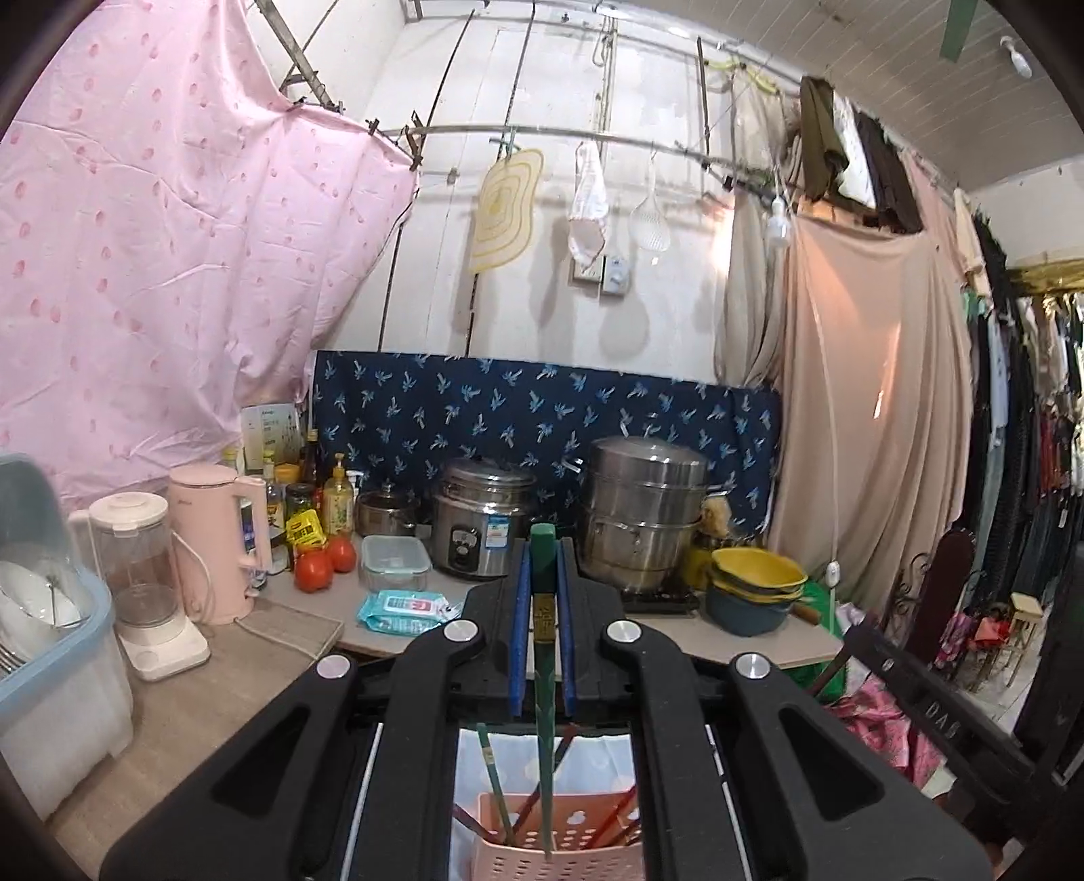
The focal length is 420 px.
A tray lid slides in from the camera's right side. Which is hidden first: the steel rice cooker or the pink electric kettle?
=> the steel rice cooker
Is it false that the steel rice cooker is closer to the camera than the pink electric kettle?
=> yes
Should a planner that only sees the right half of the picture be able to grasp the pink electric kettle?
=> no
